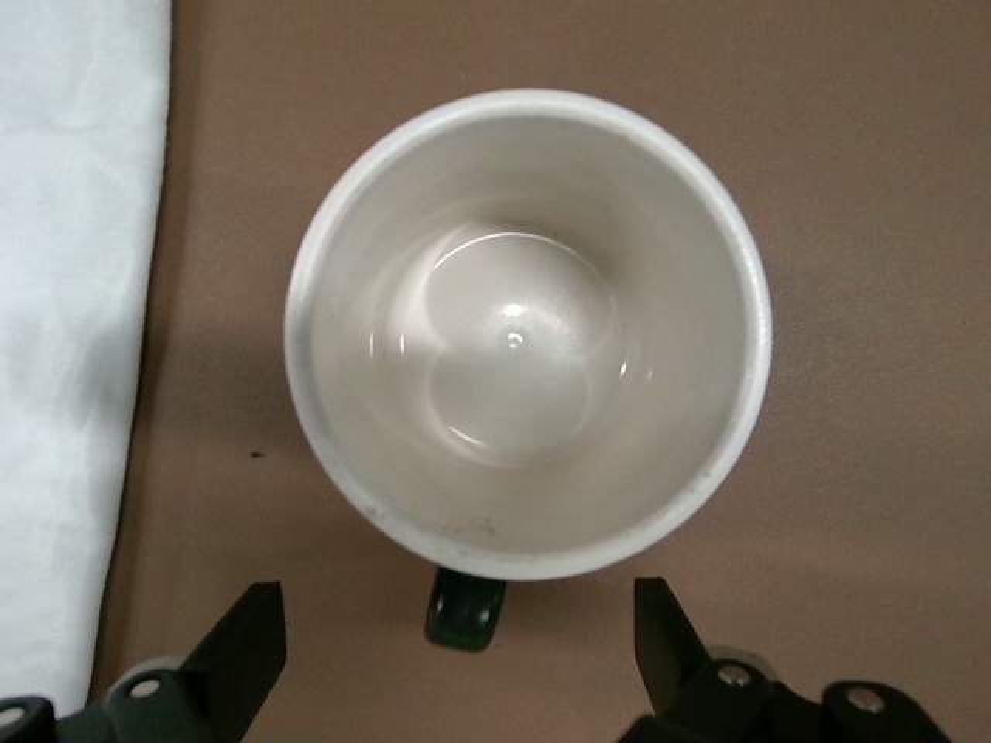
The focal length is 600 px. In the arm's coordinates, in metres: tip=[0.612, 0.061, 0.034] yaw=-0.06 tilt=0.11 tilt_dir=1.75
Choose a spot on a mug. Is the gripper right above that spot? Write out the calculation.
Mug: pixel (521, 341)
Where the gripper would land: (459, 591)
Gap right in the image: about 0.018 m
Gap up in the image: about 0.070 m
Image right, in the arm's axes = (cos(yaw), sin(yaw)) = (cos(-0.06), sin(-0.06)) = (0.998, -0.060)
Image up, in the arm's axes = (-sin(yaw), cos(yaw)) = (0.060, 0.998)
Move = gap right * image right + gap up * image up = 0.018 * (0.998, -0.060) + 0.070 * (0.060, 0.998) = (0.022, 0.069) m
Target = tip + move = (0.612, 0.061) + (0.022, 0.069) = (0.634, 0.130) m
Length of the move = sqrt(0.022^2 + 0.069^2) = 0.072 m
Lined up (within 0.02 m)? 0.072 >= 0.02, so no
